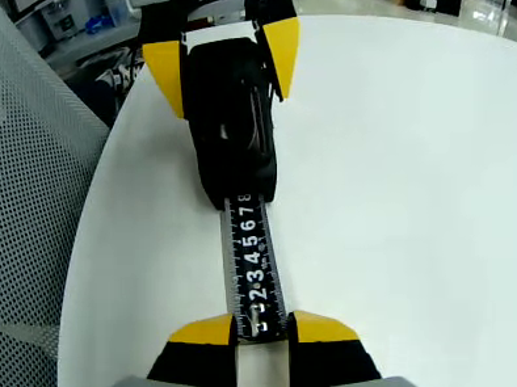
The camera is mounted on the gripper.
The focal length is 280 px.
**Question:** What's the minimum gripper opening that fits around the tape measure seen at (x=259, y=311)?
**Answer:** roughly 22 mm

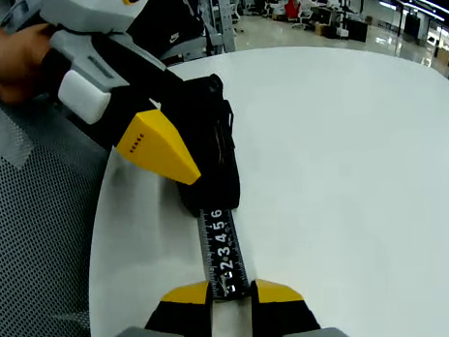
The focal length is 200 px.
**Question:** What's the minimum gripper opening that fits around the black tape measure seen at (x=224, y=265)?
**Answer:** roughly 23 mm

